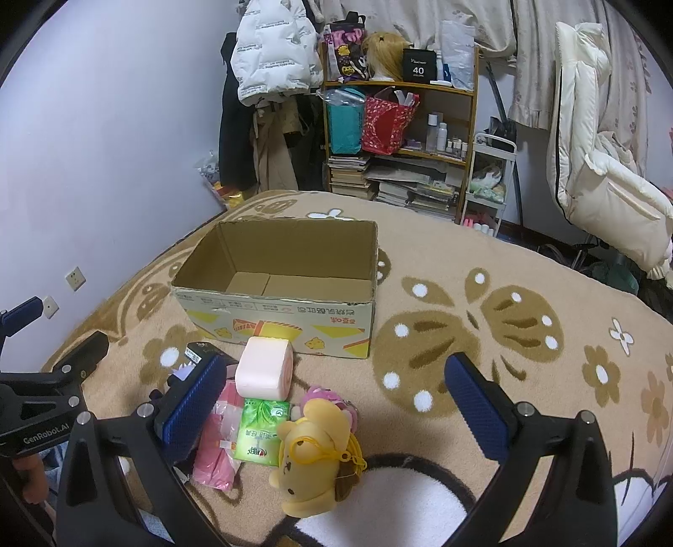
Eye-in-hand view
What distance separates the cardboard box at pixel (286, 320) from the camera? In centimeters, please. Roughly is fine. About 27 centimeters.
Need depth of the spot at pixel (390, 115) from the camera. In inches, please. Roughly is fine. It's 35 inches away.
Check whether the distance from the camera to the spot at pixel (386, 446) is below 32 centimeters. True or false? True
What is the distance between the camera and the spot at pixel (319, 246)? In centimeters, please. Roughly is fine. Estimated at 37 centimeters.
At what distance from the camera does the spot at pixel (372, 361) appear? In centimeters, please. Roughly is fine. 31 centimeters, roughly.
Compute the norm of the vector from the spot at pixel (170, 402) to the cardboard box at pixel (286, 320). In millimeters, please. Roughly 207 millimeters.
